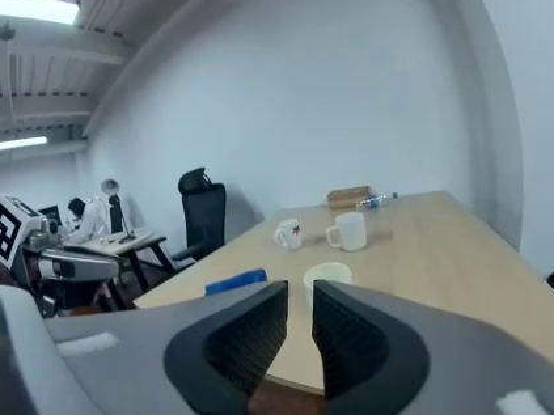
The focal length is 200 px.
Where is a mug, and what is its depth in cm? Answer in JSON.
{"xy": [349, 236], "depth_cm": 55.8}
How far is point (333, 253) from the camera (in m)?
0.580
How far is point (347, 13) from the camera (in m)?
0.888
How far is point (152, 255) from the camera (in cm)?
218.8
